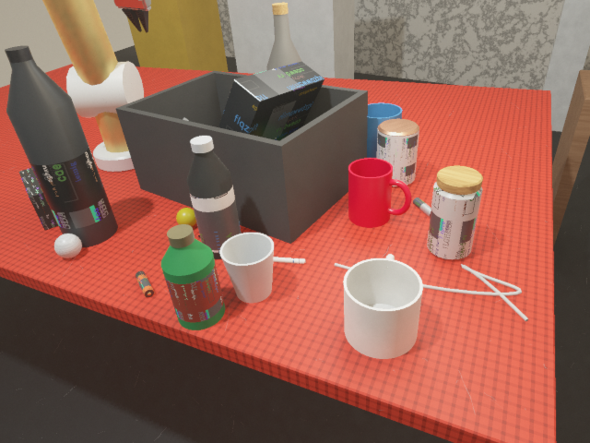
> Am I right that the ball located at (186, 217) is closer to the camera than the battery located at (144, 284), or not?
No
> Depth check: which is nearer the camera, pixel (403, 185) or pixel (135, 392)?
Pixel (403, 185)
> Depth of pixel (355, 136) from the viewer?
78.2 cm
